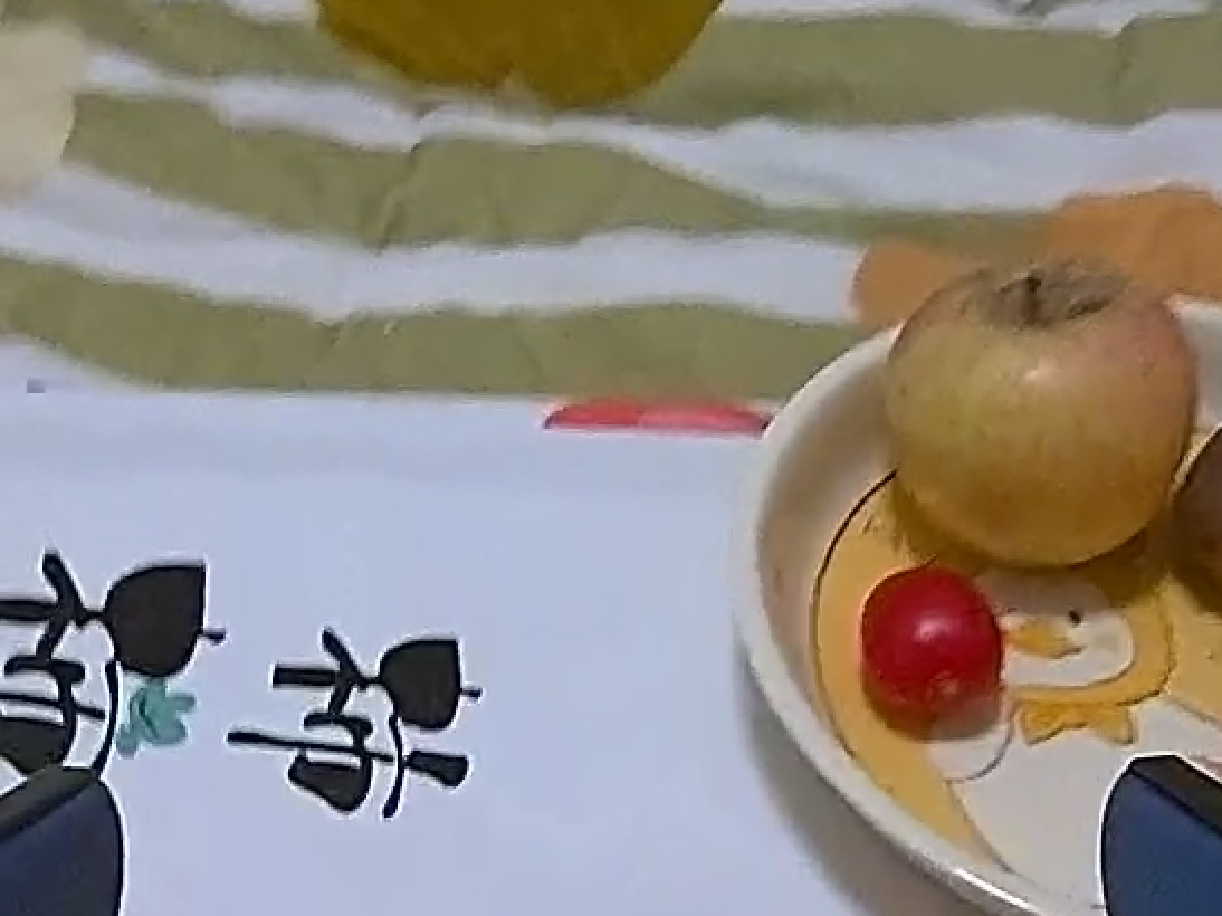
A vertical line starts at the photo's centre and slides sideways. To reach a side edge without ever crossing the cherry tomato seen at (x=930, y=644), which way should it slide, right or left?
left
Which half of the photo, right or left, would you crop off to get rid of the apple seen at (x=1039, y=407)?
right
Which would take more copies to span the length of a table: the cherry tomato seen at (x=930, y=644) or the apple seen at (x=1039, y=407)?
the cherry tomato
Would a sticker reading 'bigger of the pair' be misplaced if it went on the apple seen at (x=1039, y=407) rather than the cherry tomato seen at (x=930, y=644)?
no
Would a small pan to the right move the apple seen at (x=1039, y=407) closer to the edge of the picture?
no
